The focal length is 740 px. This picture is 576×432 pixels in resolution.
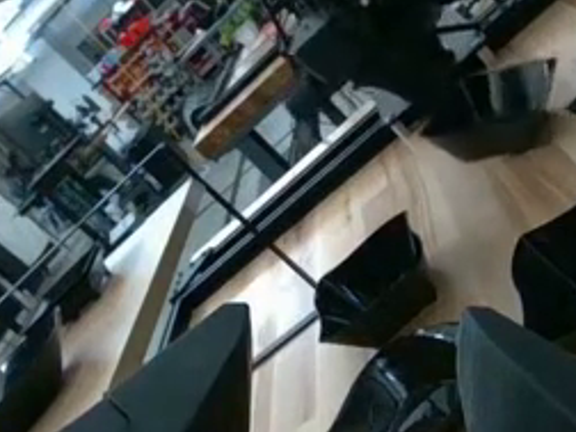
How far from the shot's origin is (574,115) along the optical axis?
52.5 cm

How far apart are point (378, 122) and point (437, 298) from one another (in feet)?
1.08

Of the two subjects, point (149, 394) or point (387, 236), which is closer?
point (149, 394)

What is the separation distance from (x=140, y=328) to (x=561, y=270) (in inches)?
8.48

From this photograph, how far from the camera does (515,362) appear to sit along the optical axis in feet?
0.28

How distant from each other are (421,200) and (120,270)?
248 mm

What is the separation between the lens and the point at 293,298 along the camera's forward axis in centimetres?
65.2

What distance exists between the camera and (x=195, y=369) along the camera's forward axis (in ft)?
0.27

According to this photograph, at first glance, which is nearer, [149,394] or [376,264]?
[149,394]

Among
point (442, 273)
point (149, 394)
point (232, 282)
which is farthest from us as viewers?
point (232, 282)

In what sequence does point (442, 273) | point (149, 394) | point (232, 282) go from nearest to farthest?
1. point (149, 394)
2. point (442, 273)
3. point (232, 282)

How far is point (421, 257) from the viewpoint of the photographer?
478 mm

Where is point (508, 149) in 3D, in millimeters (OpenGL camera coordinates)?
(165, 49, -551)

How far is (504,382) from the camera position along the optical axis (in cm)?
8.9

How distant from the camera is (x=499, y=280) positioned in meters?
0.44

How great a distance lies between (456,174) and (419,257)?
0.435 ft

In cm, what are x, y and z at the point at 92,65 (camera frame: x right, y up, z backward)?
(-116.6, 90.0, -444.2)

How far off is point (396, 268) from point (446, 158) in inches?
5.83

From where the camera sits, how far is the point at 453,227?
530mm

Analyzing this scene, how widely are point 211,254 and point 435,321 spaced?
1.471 feet

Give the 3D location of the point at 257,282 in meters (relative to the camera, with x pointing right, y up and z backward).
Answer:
(-0.031, -0.067, -0.755)

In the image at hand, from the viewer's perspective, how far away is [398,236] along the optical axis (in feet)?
1.69

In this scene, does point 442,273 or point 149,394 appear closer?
point 149,394
